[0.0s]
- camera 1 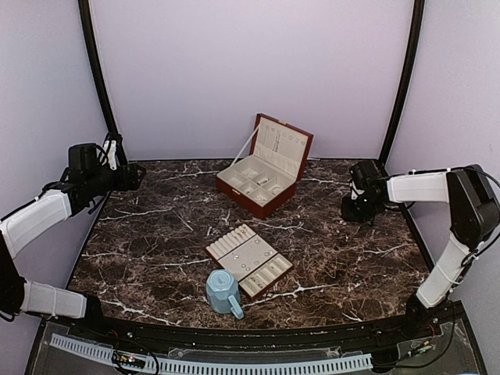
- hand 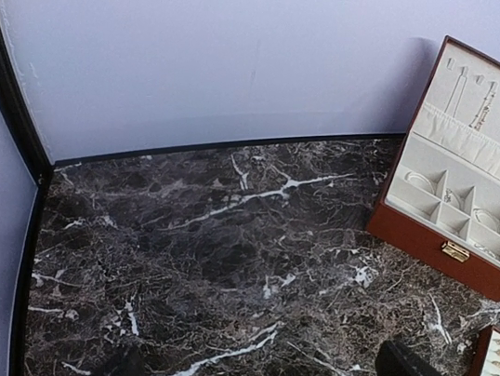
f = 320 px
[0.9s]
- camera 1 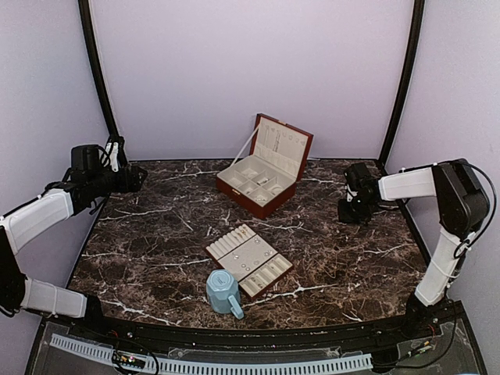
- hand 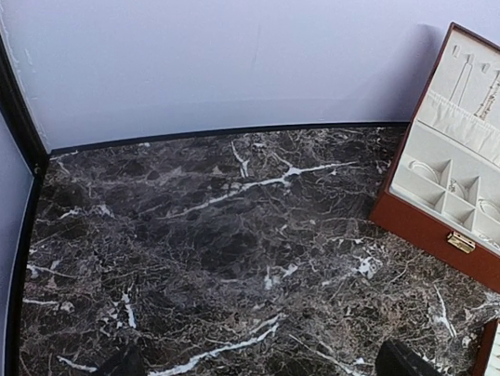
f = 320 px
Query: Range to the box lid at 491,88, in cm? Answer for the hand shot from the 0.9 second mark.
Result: Around 36.7 cm
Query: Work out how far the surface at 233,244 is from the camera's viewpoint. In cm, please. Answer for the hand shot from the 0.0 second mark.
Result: Around 37.2 cm
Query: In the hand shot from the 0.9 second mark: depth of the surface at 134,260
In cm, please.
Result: Around 33.0 cm
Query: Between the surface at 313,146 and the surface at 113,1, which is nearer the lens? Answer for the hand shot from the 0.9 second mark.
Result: The surface at 113,1
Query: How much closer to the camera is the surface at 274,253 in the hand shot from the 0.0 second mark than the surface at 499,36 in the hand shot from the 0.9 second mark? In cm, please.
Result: 6.5 cm
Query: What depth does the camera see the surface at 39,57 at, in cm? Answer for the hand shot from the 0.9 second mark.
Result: Around 33.6 cm
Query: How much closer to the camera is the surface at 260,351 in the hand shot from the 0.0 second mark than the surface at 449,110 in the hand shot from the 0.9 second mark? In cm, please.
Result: 12.7 cm
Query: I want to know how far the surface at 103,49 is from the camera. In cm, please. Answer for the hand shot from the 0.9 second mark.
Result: Around 35.8 cm
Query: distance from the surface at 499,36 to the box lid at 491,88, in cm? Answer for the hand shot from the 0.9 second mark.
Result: Around 19.5 cm
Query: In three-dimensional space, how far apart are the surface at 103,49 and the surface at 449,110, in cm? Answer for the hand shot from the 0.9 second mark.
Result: Around 50.2 cm
